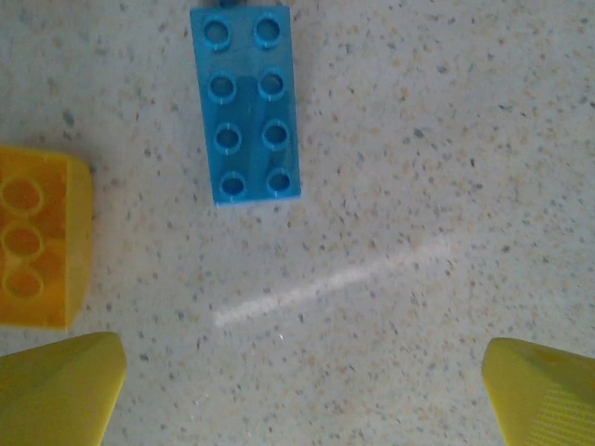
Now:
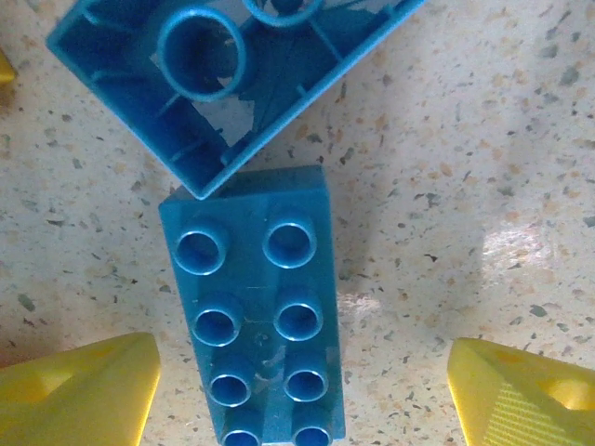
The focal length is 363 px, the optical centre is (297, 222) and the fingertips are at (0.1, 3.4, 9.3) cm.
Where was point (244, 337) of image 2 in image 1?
[238, 105]
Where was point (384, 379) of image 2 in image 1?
[325, 187]
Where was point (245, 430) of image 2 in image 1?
[236, 173]
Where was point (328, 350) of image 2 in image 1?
[290, 109]
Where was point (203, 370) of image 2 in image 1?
[209, 128]
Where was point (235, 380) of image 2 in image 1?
[231, 133]
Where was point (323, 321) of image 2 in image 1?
[286, 85]
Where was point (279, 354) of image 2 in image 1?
[259, 115]
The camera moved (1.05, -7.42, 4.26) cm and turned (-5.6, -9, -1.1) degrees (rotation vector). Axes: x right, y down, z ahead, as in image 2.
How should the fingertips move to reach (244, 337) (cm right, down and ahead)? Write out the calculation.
In image 1: (238, 105)
Lens distortion: small
Without the rotation = (238, 105) rotated by (5.6, 9, 1.1) degrees = (297, 66)
Parallax in y = 66 - 337 = -271 px
Pixels from centre = 66 - 222 = -156 px
Depth = (focal length × move down - pixels from centre × move ahead) / parallax = (363 × (-7.42) - (-156) × 4.26) / (-271) = (-2693.46 - (-664.56)) / (-271) = -2028.9 / (-271) = 7.5 cm
Right of the camera = (x - centre x) × depth / focal length = (244 - 297) × 7.5 / 363 = -1.1 cm
Down from the camera = (y - centre y) × depth / focal length = (337 - 222) × 7.5 / 363 = 2.4 cm
Offset = (right, down, depth) - fingertips = (-1.1, 2.4, 7.5) - (0.1, 3.4, 9.3) = (-1.2, -1.0, -1.8) cm
If I closed now, would that point be between the fingertips? maybe
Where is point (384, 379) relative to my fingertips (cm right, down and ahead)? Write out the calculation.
In image 1: (325, 187)
Lens distortion: small
Without the rotation = (325, 187) rotated by (5.6, 9, 1.1) degrees = (385, 150)
Parallax in y = 150 - 379 = -229 px
Pixels from centre = 150 - 222 = -72 px
Depth = (focal length × move down - pixels from centre × move ahead) / parallax = (363 × (-7.42) - (-72) × 4.26) / (-229) = (-2693.46 - (-306.72)) / (-229) = -2386.74 / (-229) = 10.4 cm
Right of the camera = (x - centre x) × depth / focal length = (384 - 297) × 10.4 / 363 = 2.5 cm
Down from the camera = (y - centre y) × depth / focal length = (379 - 222) × 10.4 / 363 = 4.5 cm
Offset = (right, down, depth) - fingertips = (2.5, 4.5, 10.4) - (0.1, 3.4, 9.3) = (2.4, 1.1, 1.1) cm
If I closed now, would that point be between the fingertips? maybe
